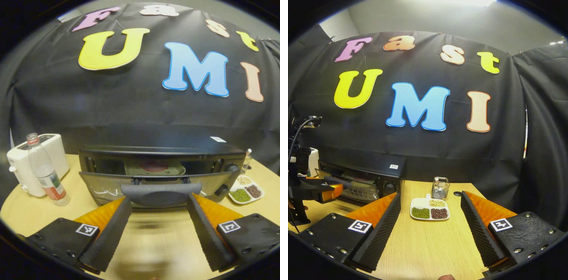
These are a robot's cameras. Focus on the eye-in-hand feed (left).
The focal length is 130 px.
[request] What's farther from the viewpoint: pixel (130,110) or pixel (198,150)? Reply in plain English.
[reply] The farther one is pixel (130,110).
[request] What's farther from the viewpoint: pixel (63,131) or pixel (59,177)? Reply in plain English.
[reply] The farther one is pixel (63,131).
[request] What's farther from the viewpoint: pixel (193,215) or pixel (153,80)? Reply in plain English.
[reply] The farther one is pixel (153,80).
